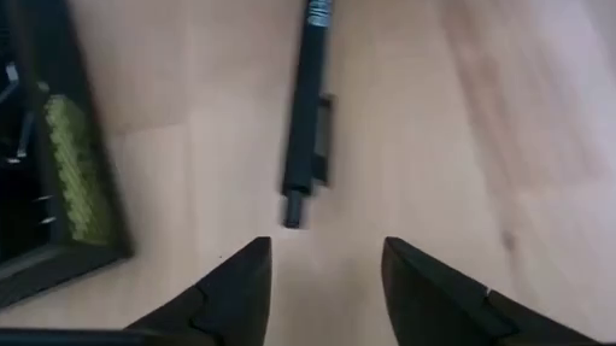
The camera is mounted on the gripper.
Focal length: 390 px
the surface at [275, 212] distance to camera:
126 millimeters
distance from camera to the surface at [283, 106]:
137 millimeters
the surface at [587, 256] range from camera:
116 millimeters
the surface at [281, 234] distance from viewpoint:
124 millimeters
